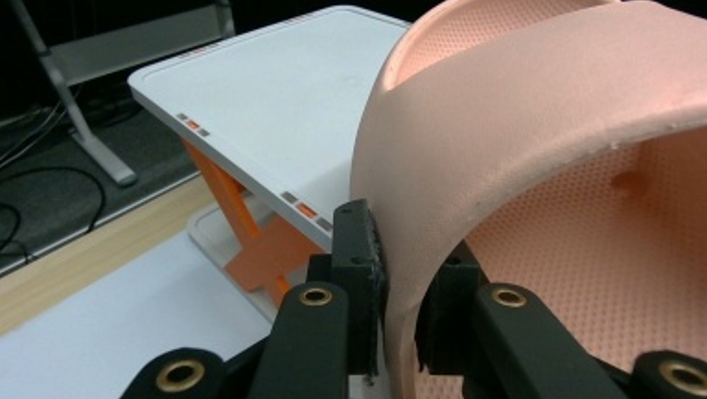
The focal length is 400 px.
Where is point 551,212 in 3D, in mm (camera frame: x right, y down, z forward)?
(87, 6, 176)

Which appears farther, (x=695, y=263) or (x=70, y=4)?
(x=70, y=4)

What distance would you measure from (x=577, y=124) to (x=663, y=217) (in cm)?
13.6

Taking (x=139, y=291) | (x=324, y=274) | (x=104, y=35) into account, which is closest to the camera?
(x=324, y=274)

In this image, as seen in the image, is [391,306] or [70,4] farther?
[70,4]

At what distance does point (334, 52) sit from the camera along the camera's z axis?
0.338 m

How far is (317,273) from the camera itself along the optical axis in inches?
3.49

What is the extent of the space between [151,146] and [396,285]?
180.7 centimetres

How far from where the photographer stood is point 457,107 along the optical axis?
82mm

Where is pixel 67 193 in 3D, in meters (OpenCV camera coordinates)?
(-1.037, -0.020, 1.434)

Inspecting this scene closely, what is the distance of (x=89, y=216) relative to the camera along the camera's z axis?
1.361 metres

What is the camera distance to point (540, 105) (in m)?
0.071

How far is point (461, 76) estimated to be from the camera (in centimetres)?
8.7

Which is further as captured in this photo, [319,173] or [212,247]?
[212,247]

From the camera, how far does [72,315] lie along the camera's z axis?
34.4cm

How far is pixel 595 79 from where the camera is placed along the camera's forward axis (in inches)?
2.76

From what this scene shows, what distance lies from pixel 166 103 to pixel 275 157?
3.98 inches

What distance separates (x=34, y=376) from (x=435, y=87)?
37.9cm

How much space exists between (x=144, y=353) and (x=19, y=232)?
53.22 inches

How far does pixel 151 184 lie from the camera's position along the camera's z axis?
1480mm

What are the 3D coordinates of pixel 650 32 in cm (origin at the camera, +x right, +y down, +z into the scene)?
(5.8, -3.3, 7.8)

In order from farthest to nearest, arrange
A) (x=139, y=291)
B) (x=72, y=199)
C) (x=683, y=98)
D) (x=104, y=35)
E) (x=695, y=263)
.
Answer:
(x=104, y=35) > (x=72, y=199) > (x=139, y=291) > (x=695, y=263) > (x=683, y=98)

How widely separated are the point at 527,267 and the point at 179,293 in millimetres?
307
